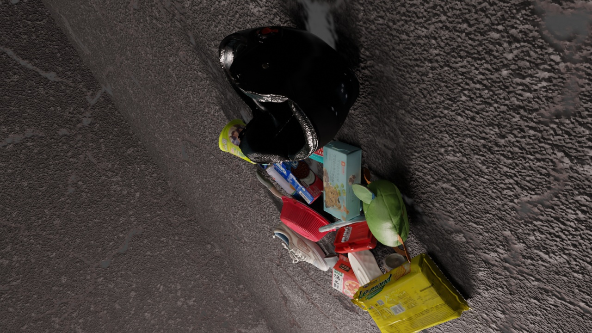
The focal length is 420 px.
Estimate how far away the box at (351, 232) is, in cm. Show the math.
Edge pixels: (319, 231), (365, 219)
Actual span: about 12.5 cm
Span in the image = sqrt((365 - 319)^2 + (231 - 219)^2) = 48 px
Distance = focal length * actual span / span in the image = 420 * 12.5 / 48 = 109.4 cm
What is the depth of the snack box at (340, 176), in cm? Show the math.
Edge pixels: (342, 142), (342, 220)
Actual span: about 17.9 cm
Span in the image = 220 - 142 = 78 px
Distance = focal length * actual span / span in the image = 420 * 17.9 / 78 = 96.4 cm
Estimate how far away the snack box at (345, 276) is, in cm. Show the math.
Edge pixels: (345, 256), (345, 295)
Actual span: about 12.1 cm
Span in the image = 295 - 256 = 39 px
Distance = focal length * actual span / span in the image = 420 * 12.1 / 39 = 130.3 cm
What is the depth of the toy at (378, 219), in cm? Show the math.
Edge pixels: (366, 168), (403, 256)
Actual span: about 20.3 cm
Span in the image = sqrt((403 - 366)^2 + (256 - 168)^2) = 95 px
Distance = focal length * actual span / span in the image = 420 * 20.3 / 95 = 89.7 cm
